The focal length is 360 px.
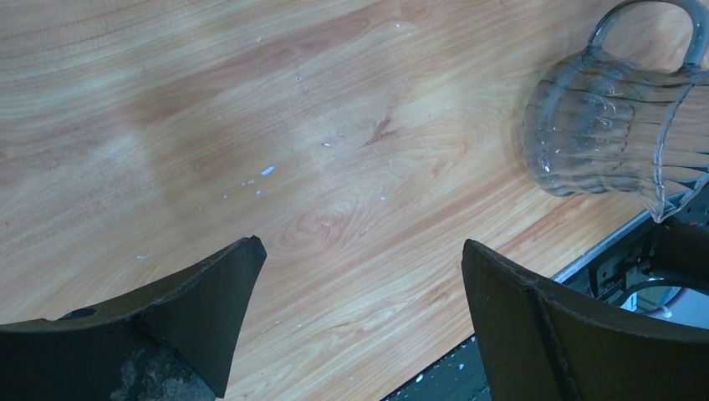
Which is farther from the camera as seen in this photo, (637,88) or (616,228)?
(616,228)

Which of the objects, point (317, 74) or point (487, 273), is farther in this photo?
point (317, 74)

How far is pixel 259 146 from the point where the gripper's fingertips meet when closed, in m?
0.089

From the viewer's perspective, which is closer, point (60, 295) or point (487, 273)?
point (487, 273)

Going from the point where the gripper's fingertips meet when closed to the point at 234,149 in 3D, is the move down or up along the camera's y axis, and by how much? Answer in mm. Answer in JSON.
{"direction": "up", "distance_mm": 47}

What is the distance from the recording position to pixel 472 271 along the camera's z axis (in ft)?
0.444

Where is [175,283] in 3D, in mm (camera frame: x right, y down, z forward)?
(-48, 21, 94)

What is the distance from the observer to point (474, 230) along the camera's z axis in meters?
0.286

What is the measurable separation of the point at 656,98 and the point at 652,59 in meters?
0.167

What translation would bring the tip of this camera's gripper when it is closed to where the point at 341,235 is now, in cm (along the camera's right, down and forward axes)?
(-1.1, 0.3, 8.8)

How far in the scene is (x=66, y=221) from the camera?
17.2cm

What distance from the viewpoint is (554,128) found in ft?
0.802

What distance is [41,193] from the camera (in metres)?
0.165

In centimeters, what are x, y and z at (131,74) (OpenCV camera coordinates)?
(-10.7, -6.0, 16.7)

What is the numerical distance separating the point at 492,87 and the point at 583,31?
9.6 centimetres

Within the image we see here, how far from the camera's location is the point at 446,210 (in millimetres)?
268

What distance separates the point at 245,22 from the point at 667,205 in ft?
0.922

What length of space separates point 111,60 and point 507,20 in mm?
237

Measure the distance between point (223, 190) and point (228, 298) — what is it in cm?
9.5

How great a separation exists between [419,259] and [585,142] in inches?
5.35

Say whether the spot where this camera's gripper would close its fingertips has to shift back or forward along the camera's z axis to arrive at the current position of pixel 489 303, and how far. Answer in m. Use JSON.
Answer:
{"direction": "back", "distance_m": 0.032}

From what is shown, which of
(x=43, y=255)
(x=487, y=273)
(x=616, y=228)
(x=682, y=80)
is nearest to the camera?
(x=487, y=273)

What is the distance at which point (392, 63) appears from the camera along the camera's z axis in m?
0.219

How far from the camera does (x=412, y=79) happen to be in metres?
0.228

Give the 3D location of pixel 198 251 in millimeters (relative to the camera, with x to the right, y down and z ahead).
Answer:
(-91, 26, 202)

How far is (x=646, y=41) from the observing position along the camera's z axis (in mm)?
310

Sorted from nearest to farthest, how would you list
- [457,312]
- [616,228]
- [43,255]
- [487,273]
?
[487,273] < [43,255] < [457,312] < [616,228]
